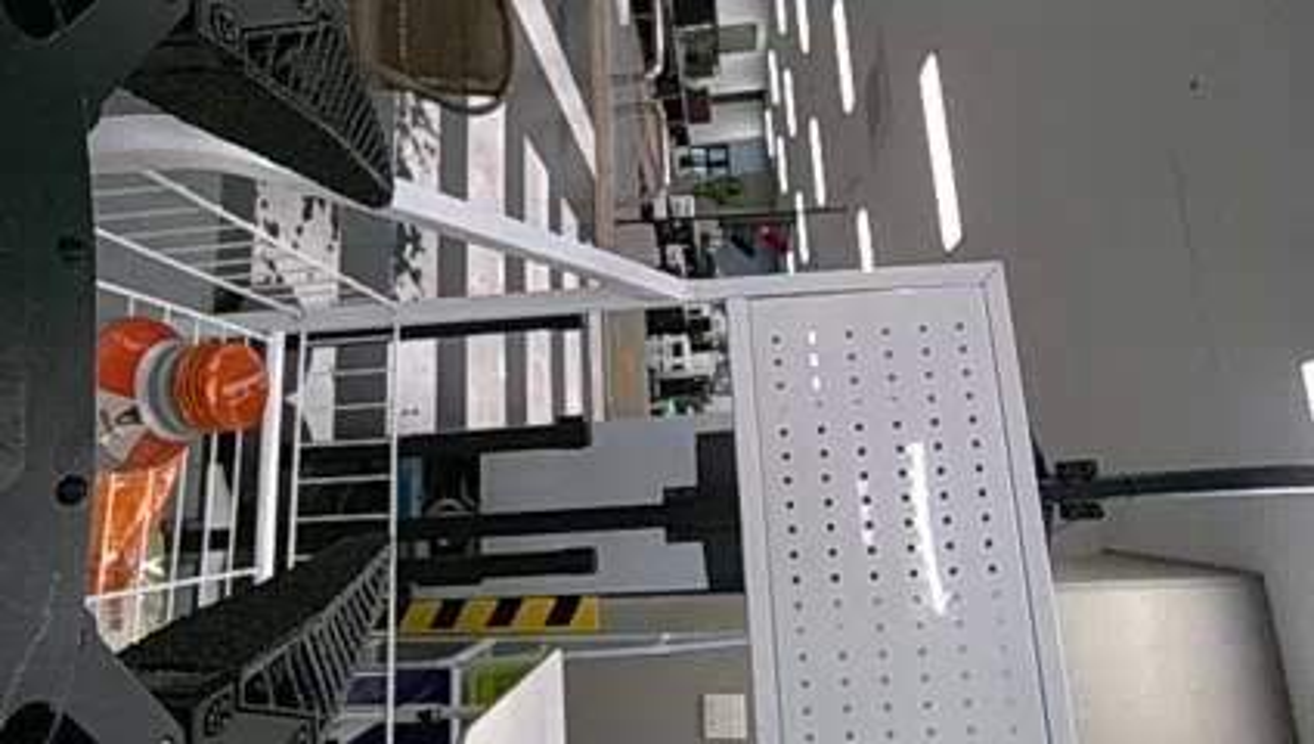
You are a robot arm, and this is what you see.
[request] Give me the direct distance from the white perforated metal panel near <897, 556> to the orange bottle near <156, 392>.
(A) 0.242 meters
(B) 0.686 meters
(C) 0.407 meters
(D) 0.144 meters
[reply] C
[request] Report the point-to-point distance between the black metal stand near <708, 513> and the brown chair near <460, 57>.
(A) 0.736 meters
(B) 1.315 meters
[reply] B
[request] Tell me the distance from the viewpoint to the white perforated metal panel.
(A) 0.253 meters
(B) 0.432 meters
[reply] B
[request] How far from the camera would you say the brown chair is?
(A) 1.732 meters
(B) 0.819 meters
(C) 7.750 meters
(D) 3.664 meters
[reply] A
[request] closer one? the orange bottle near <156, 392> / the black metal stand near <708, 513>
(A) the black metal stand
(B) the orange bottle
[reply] B
